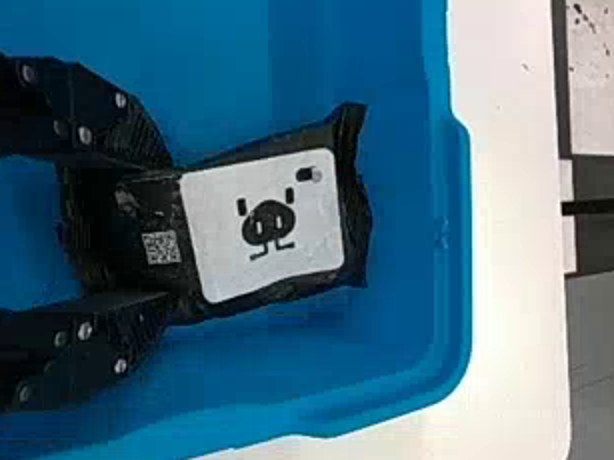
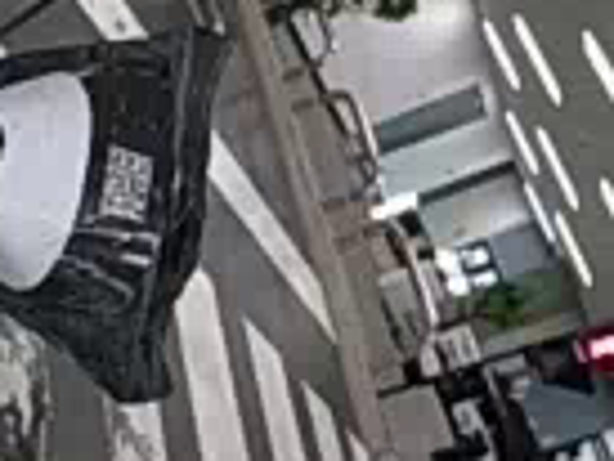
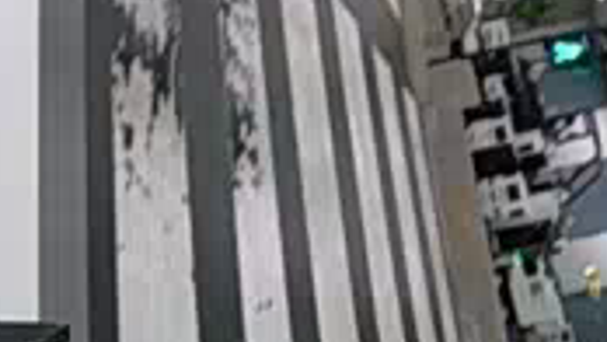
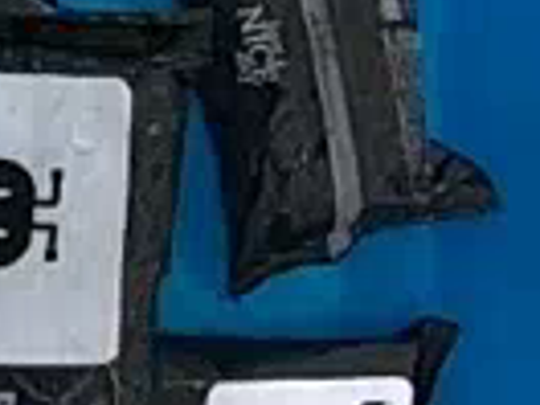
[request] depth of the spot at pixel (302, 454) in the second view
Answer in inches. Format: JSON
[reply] {"result_in": 195.1}
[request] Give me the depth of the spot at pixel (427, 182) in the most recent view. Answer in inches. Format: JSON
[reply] {"result_in": 10.5}
